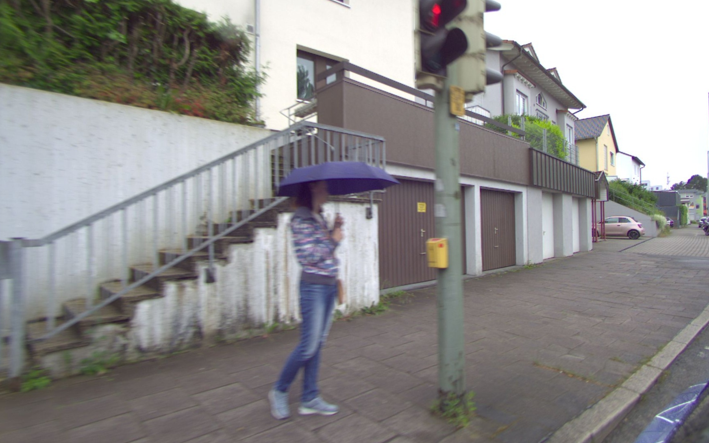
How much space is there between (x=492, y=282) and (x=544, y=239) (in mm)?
5451

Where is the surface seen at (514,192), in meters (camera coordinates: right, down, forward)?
(4.80, -0.84, 12.22)

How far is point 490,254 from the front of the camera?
11050 mm

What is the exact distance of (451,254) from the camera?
9605 millimetres

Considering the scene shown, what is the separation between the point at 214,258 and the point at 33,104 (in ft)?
8.29

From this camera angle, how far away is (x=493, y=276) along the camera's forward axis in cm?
961

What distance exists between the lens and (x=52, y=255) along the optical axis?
396cm

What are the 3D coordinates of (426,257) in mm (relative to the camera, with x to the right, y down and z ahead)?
(1557, 746, 8838)

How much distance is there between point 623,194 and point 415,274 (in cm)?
3068

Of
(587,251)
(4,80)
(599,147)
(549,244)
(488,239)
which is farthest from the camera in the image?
(599,147)

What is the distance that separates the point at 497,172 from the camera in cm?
1066

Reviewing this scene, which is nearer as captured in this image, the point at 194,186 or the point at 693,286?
the point at 194,186

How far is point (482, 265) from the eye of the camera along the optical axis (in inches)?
398

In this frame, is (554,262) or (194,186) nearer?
(194,186)

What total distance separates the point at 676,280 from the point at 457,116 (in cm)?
942

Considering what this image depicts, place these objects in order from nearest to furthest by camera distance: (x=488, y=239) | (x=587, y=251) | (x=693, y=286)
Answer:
(x=693, y=286), (x=488, y=239), (x=587, y=251)

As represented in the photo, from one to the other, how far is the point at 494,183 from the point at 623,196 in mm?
27229

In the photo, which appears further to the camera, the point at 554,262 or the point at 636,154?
the point at 636,154

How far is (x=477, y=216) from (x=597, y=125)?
38.0 meters

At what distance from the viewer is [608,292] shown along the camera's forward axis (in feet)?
25.4

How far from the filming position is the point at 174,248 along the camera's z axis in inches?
205

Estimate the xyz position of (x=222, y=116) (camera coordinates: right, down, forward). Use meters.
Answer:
(-1.90, -1.45, 5.74)

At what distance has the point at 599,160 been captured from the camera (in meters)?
38.8
